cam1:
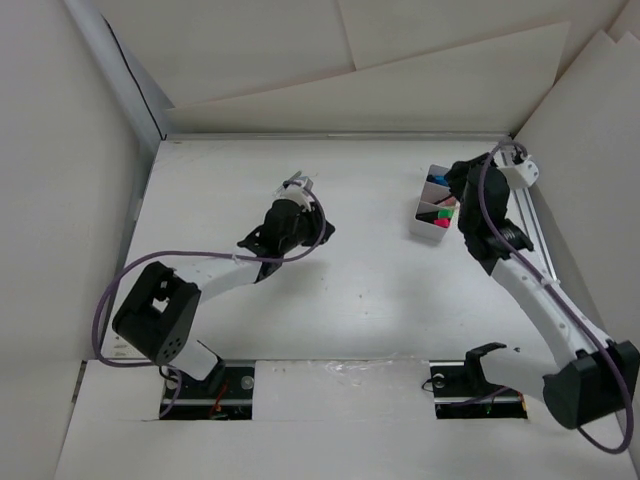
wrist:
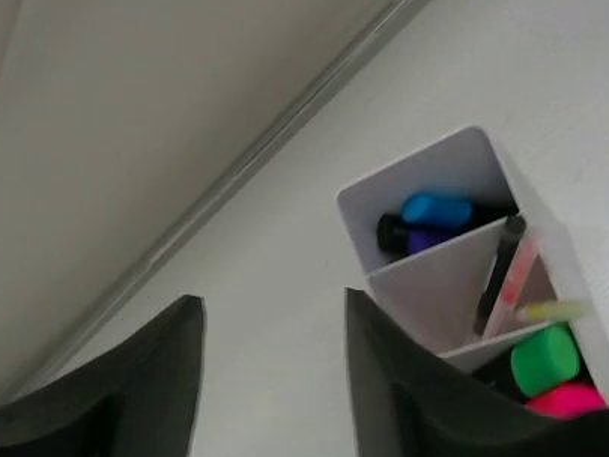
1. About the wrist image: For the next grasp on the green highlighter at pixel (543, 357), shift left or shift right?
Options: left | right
right
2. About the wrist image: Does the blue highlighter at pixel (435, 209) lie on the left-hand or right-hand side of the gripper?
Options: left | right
right
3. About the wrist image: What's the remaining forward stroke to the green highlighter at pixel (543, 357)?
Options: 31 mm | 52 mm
52 mm
